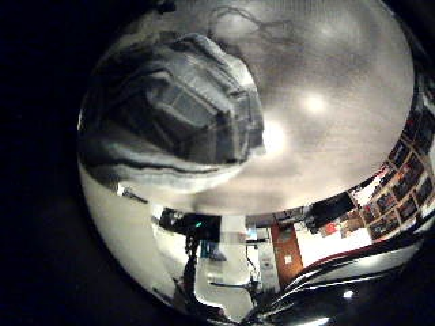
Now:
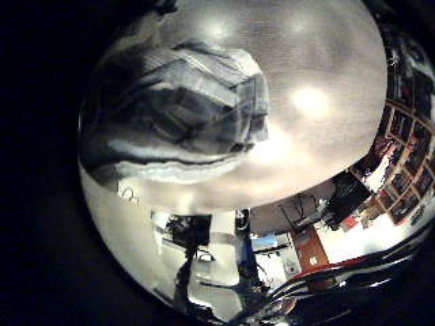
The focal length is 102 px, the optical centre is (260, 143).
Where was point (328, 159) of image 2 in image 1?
[352, 179]
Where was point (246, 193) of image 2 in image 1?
[283, 202]
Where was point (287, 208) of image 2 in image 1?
hidden
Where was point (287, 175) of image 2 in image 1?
[324, 189]
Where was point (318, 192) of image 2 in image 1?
hidden
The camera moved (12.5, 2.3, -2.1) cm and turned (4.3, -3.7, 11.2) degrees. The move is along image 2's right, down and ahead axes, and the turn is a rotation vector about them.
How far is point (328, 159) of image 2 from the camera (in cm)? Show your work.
Match in image 1: (352, 179)
Lens distortion: too large to triangulate
Depth ≈ 20.4 cm
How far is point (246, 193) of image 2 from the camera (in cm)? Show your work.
Match in image 1: (283, 202)
Lens distortion: too large to triangulate
Depth ≈ 21.7 cm
